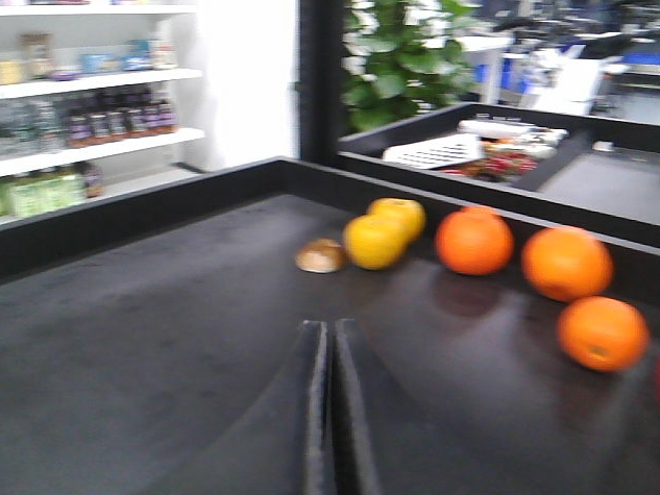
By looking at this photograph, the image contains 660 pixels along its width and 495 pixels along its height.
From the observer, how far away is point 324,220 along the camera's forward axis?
0.923m

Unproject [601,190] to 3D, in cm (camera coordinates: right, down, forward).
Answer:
(54.6, -11.6, 104.9)

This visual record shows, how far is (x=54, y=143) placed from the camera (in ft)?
7.360

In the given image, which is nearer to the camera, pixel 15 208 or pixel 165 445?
pixel 165 445

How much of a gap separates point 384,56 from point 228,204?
1.555 m

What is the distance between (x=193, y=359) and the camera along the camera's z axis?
557 mm

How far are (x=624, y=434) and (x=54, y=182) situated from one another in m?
2.344

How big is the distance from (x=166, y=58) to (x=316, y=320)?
2.270m

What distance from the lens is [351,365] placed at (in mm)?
96

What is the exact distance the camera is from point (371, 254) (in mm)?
719

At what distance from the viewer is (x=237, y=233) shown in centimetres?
86.0

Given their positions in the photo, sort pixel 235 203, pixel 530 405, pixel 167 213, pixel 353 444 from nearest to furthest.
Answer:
pixel 353 444
pixel 530 405
pixel 167 213
pixel 235 203

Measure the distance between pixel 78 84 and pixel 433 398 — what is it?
2.180m

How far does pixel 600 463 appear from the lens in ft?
1.444

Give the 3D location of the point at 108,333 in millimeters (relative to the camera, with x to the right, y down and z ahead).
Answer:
(-253, 99, 600)

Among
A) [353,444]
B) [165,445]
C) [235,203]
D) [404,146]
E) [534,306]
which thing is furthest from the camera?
[404,146]

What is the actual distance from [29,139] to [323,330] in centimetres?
251.5

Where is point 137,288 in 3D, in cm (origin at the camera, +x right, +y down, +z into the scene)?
(-25.7, 5.4, 69.5)

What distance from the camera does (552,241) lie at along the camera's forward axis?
65.1cm

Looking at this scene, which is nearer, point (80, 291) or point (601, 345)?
point (601, 345)

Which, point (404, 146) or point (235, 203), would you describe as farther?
point (404, 146)

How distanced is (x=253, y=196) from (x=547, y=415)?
0.673 meters

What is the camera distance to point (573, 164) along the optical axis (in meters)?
1.211
